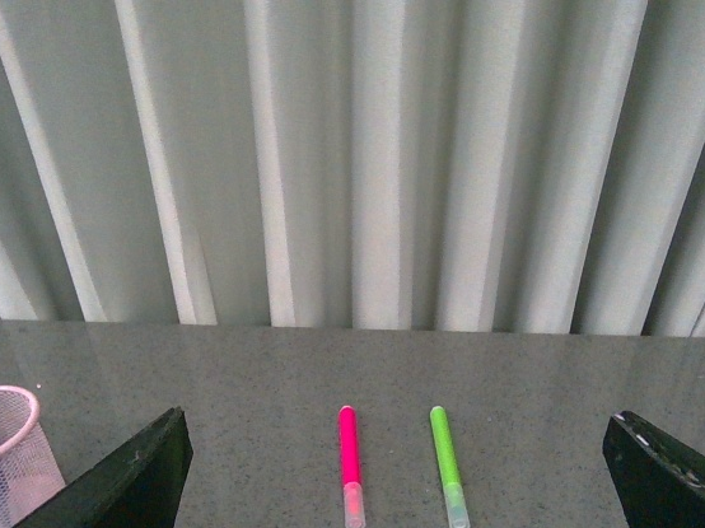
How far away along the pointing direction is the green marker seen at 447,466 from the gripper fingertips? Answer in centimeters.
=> roughly 23.2 centimeters
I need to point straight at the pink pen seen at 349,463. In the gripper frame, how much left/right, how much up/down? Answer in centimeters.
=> left by 0.7 centimeters, down by 26.0 centimeters
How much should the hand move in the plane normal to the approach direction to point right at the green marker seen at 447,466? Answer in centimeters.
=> right by 7.7 centimeters, down by 26.0 centimeters
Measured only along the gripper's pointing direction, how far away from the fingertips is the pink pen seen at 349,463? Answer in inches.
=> roughly 9.2 inches
